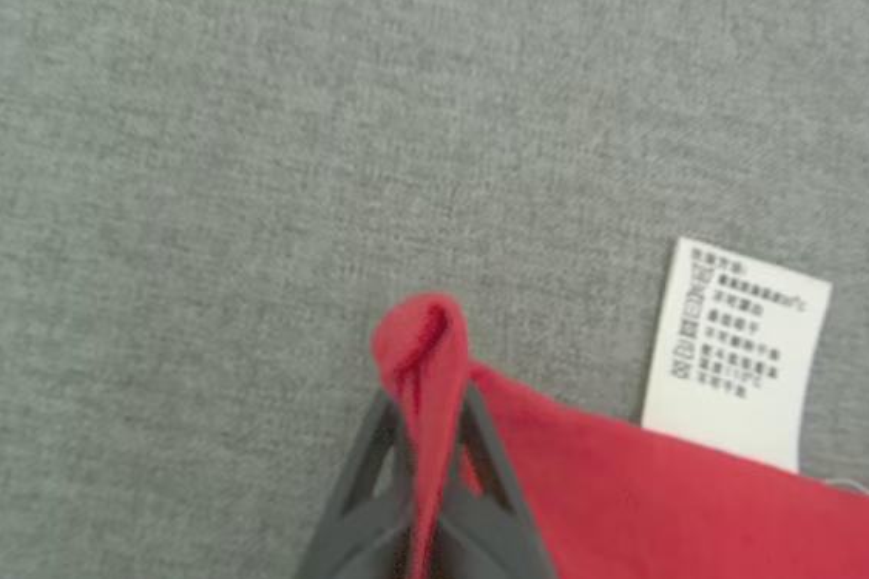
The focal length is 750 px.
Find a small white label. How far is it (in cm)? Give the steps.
Position in the image: (744, 308)
Endpoints: (718, 448), (753, 260)
Span in pixels = √((753 - 718)² + (448 - 260)²) = 191 px
True span ≈ 2.9 cm
Distance from the camera = focal length × true span / span in pixels = 750 × 2.9 / 191 = 11.4 cm
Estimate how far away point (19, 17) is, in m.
0.108
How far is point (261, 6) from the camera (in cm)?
11.3
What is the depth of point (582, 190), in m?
0.112
